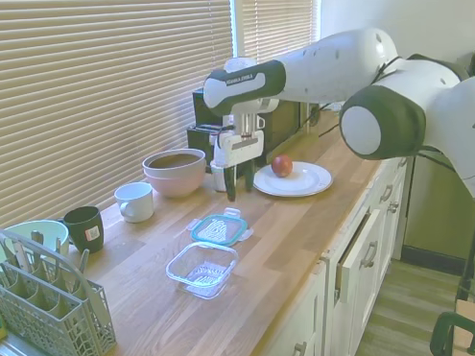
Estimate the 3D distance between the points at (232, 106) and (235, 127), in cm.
14.6
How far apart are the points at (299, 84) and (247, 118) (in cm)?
28.7
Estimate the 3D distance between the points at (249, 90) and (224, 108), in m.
0.094
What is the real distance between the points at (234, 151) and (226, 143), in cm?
4.1
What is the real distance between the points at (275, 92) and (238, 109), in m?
0.158
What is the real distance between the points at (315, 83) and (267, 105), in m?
0.225
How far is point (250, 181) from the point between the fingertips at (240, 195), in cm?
5.0
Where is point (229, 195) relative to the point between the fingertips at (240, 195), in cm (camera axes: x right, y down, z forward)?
-2.7, -0.1, -4.4
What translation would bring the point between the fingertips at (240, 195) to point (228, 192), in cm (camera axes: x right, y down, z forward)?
-2.9, -0.8, -4.6
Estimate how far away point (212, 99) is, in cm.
79.9
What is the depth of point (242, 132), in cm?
93.2
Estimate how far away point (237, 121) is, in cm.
92.3
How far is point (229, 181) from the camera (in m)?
0.959
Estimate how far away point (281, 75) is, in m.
0.655
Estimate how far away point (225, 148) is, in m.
0.898
